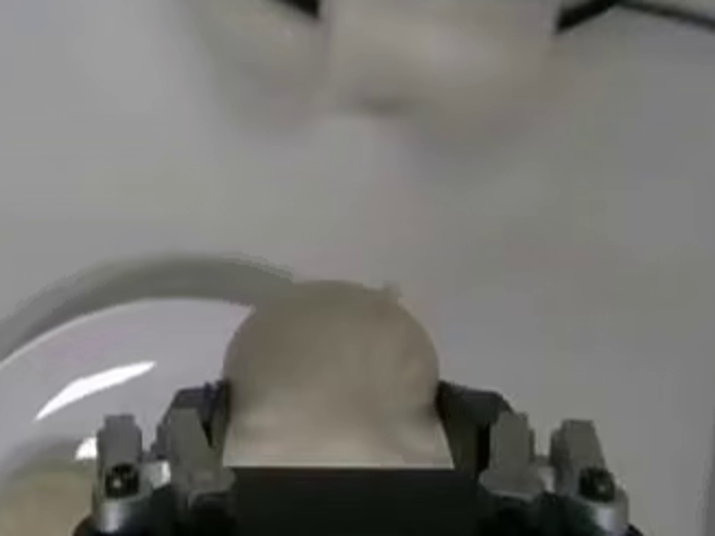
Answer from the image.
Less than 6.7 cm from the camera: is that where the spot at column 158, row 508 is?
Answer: no
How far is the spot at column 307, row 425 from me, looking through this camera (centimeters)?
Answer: Depth: 21.5 cm.
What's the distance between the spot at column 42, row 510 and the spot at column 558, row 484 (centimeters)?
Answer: Around 31.5 cm.
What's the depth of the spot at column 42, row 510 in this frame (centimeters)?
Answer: Around 38.2 cm.
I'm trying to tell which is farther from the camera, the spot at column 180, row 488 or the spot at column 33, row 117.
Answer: The spot at column 33, row 117 lies farther out.
